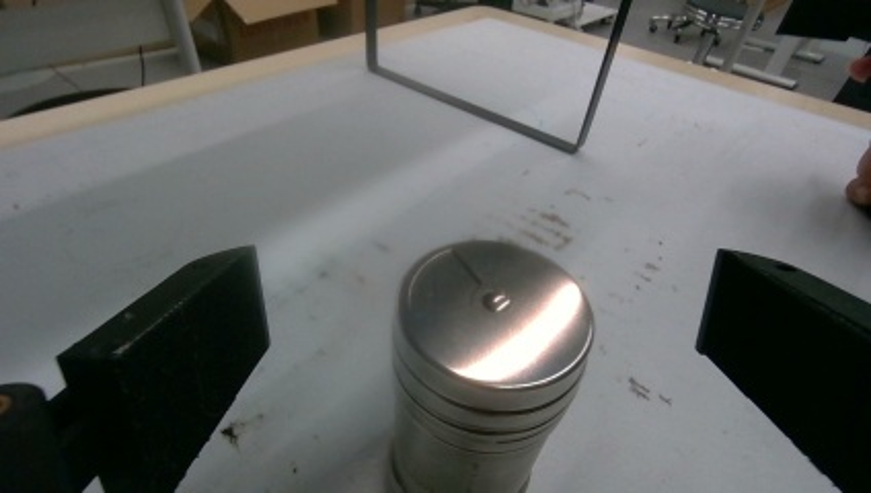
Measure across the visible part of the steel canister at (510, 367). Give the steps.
Actual size ≈ 3.6 cm
Endpoints: (394, 365), (583, 369)
Size in the image = √((583 − 394)² + (369 − 365)²) = 189 px
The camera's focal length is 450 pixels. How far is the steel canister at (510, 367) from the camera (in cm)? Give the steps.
Distance = focal length × actual size ÷ size in the image = 450 × 3.6 ÷ 189 = 8.6 cm
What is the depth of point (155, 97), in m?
0.321
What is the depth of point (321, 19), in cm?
239.7
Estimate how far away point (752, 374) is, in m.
0.080
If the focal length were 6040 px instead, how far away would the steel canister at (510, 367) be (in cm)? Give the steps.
Distance = focal length × actual size ÷ size in the image = 6040 × 3.6 ÷ 189 = 115.0 cm
